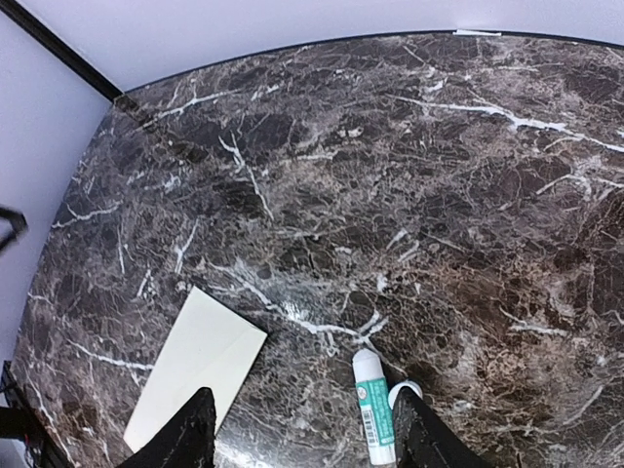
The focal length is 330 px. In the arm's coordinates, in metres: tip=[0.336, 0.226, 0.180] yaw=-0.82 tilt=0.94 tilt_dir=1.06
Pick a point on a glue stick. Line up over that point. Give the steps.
Glue stick: at (371, 385)
Spot straight below the gripper: (385, 387)
Gap right in the picture ≈ -0.010 m
Gap up in the picture ≈ 0.001 m
Picture right, in the arm's axes = (cos(yaw), sin(yaw)) = (cos(-0.82), sin(-0.82)) = (0.682, -0.731)
Picture up, in the arm's axes = (-sin(yaw), cos(yaw)) = (0.731, 0.682)
Move = gap right × picture right + gap up × picture up = -0.010 × (0.682, -0.731) + 0.001 × (0.731, 0.682) = (-0.006, 0.008) m
New position = tip + move = (0.336, 0.226) + (-0.006, 0.008) = (0.330, 0.234) m
Distance to move = √((-0.006)² + 0.008²) = 0.010 m
Lined up before the move (within 0.02 m)? 0.010 < 0.02, so yes
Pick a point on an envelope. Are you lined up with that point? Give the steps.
Envelope: at (211, 348)
Spot straight below the gripper: (385, 387)
Gap right in the picture ≈ -0.172 m
Gap up in the picture ≈ 0.035 m
Picture right, in the arm's axes = (cos(yaw), sin(yaw)) = (cos(-0.82), sin(-0.82)) = (0.682, -0.731)
Picture up, in the arm's axes = (-sin(yaw), cos(yaw)) = (0.731, 0.682)
Move = gap right × picture right + gap up × picture up = -0.172 × (0.682, -0.731) + 0.035 × (0.731, 0.682) = (-0.092, 0.150) m
New position = tip + move = (0.336, 0.226) + (-0.092, 0.150) = (0.244, 0.376) m
Distance to move = √((-0.092)² + 0.150²) = 0.176 m
Lined up (within 0.02 m)? 0.176 ≥ 0.02, so no
